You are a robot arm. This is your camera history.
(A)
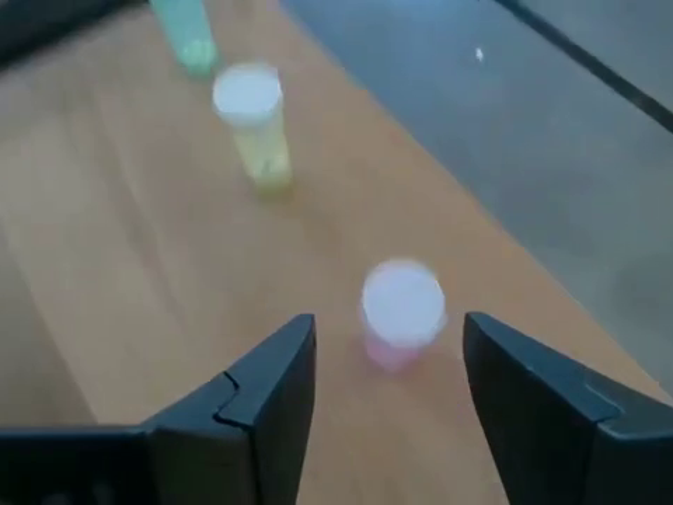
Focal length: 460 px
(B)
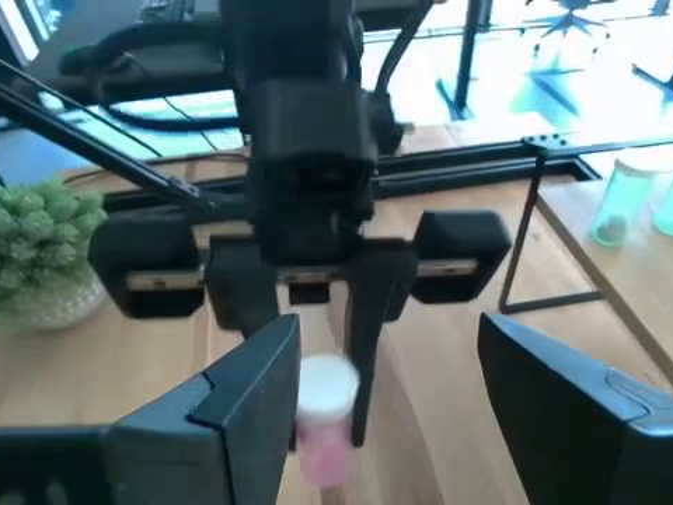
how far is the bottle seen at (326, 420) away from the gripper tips That's about 7.2cm.
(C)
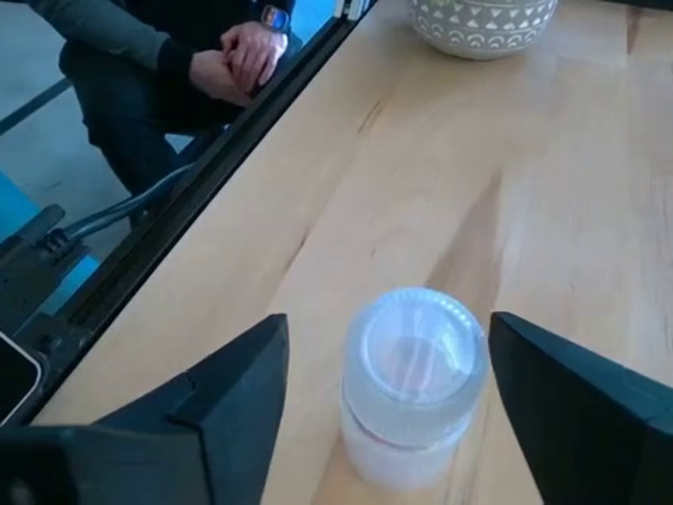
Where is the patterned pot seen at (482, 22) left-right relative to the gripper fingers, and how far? It comes to 6.3cm to the right.
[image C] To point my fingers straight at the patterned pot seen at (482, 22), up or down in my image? Up, toward the patterned pot seen at (482, 22).
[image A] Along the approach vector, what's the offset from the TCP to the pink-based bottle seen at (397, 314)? 3.1cm forward.
